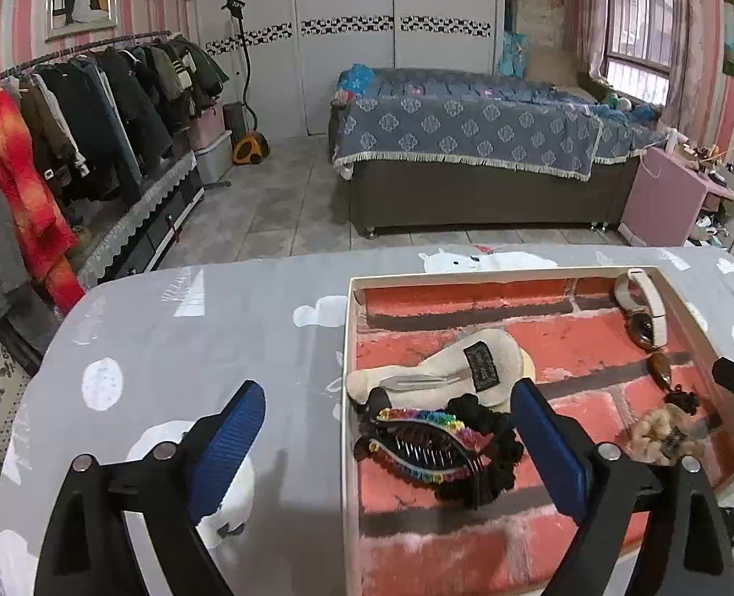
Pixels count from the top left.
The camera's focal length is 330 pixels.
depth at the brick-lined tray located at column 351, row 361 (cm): 22
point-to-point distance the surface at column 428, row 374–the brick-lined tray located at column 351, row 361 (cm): 5
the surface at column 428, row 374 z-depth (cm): 20
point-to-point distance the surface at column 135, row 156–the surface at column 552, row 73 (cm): 368
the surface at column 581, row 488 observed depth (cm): 5
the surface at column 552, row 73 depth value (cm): 243
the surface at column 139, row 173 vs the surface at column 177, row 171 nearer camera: surface at column 139, row 173
